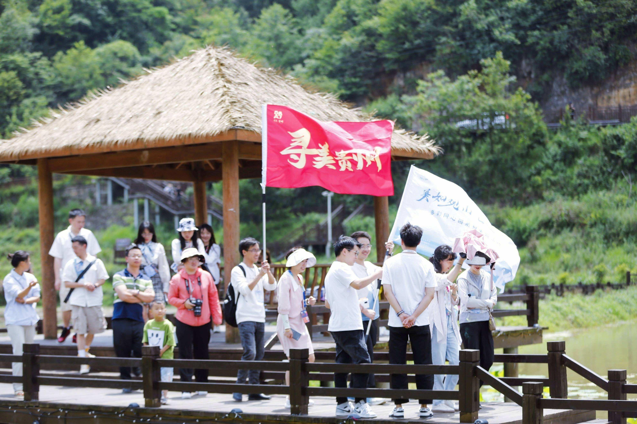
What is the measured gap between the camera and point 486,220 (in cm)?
1451

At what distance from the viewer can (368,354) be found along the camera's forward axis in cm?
1255

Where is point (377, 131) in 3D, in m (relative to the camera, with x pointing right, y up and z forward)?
(0.70, 0.96, 16.56)

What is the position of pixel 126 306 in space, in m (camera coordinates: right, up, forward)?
(-2.29, -1.12, 16.64)

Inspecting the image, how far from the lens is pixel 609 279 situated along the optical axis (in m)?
57.2

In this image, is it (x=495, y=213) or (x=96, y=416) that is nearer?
(x=96, y=416)

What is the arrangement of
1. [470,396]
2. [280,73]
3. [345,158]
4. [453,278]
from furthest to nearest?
1. [280,73]
2. [345,158]
3. [453,278]
4. [470,396]

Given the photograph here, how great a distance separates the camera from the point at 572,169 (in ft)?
253

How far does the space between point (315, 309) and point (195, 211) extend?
10472 millimetres

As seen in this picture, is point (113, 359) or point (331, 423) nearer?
point (331, 423)

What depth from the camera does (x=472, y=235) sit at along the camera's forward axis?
44.4 feet

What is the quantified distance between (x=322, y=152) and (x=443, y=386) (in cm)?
345

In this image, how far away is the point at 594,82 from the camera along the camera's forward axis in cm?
7856

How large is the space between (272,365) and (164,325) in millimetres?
3617

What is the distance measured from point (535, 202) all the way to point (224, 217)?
6084 cm

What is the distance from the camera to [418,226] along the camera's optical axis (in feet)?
47.0

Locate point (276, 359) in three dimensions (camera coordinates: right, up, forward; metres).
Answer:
(-0.55, -1.91, 18.08)

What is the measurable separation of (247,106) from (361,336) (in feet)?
23.8

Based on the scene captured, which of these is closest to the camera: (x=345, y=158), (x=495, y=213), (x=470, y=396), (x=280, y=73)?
(x=470, y=396)

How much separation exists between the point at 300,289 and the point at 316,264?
5.35 metres

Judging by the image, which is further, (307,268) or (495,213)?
(495,213)

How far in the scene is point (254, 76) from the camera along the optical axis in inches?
885

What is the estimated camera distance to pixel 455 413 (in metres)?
13.1
